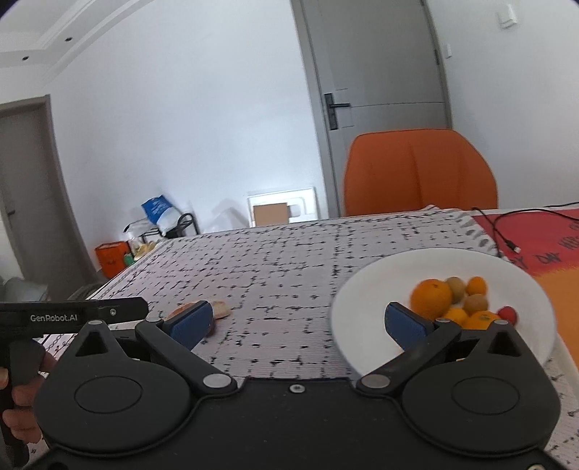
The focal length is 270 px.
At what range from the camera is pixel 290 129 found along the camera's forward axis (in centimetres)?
161.9

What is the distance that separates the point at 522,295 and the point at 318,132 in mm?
1580

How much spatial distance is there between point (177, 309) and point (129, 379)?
11.88 inches

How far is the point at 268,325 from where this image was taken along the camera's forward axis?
0.277m

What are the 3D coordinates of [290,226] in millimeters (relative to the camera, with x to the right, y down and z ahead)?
(-14, -24, 542)

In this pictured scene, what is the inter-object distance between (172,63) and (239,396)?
216.1cm

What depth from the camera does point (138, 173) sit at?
6.257 feet

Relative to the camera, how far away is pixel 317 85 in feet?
4.830

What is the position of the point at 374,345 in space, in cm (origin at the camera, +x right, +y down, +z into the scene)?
(6.5, 9.1, 21.1)

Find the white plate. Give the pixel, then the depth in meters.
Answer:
[361,289], 0.259 meters

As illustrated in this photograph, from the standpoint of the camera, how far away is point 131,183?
1.953 metres

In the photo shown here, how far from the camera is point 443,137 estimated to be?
2.304 feet

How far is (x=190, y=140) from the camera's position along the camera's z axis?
5.724 feet

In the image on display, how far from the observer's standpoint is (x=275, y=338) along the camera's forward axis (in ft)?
0.838

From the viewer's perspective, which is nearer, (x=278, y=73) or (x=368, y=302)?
(x=368, y=302)

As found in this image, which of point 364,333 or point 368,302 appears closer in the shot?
point 364,333

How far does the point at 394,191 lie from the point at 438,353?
0.712 meters

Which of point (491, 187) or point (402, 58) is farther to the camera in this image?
point (402, 58)
